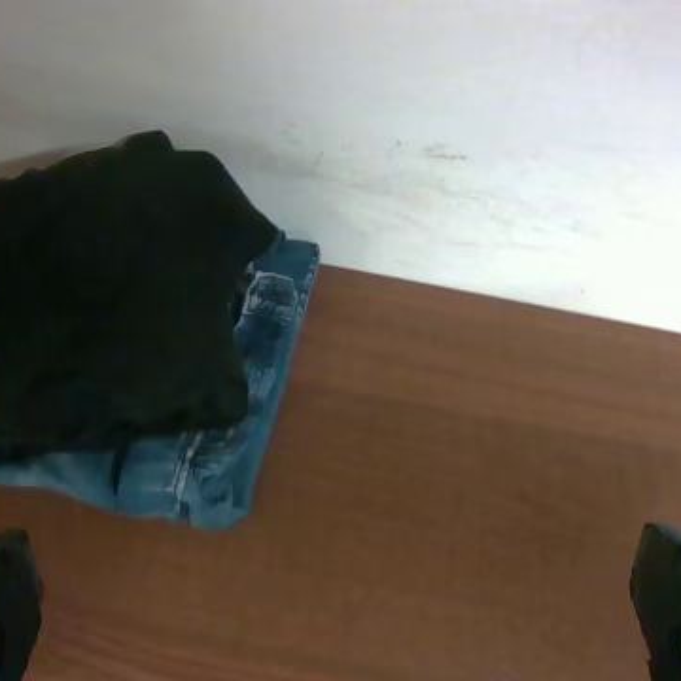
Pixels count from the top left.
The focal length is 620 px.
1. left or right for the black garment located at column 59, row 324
The answer is left.
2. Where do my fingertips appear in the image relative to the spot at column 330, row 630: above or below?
In the image, the fingertips are above the spot at column 330, row 630.
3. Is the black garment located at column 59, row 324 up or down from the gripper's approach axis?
You'd move down.
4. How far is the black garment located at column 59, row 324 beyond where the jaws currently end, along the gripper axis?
Roughly 32.5 centimeters.
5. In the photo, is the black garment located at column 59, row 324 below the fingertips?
No.
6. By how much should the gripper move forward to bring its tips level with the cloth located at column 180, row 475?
Looks like 29.8 centimeters.
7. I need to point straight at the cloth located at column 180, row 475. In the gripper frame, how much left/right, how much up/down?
Move the gripper 12.0 centimeters to the left and 22.0 centimeters down.
